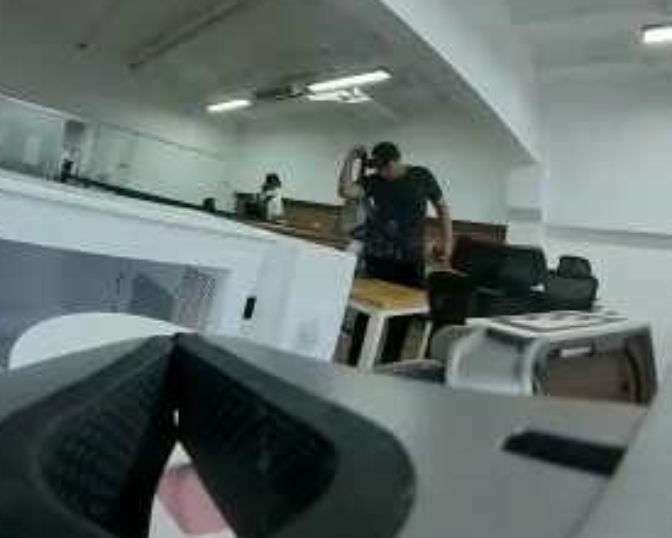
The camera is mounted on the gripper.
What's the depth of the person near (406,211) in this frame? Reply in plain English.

Along the camera's viewing axis, the person near (406,211) is 2.58 m out.

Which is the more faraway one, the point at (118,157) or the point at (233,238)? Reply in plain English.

Of the point at (118,157) and the point at (233,238), the more remote from the camera is the point at (118,157).

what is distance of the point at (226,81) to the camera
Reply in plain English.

The point at (226,81) sits 5.01 m from the camera.

